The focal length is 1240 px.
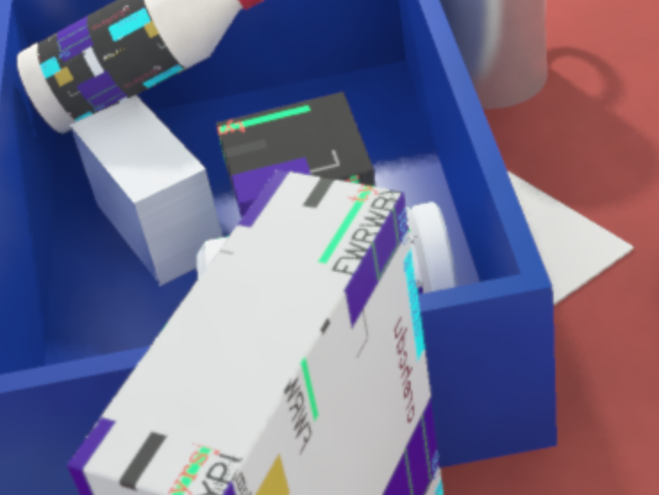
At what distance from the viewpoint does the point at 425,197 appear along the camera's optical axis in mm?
834

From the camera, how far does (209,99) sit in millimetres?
957

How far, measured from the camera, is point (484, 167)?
0.664 m

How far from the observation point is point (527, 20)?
865 mm

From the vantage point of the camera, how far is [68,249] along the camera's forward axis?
0.846 m

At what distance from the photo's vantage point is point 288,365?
43.7cm

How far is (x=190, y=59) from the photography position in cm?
82.3

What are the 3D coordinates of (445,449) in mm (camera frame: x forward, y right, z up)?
(660, 62, -107)

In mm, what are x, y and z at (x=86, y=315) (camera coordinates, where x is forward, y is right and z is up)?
(794, -157, -44)

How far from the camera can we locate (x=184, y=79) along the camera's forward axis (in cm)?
94.3

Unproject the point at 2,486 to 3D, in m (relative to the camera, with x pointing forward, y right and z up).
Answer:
(0.633, -0.169, -0.124)

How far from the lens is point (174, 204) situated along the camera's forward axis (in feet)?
2.546
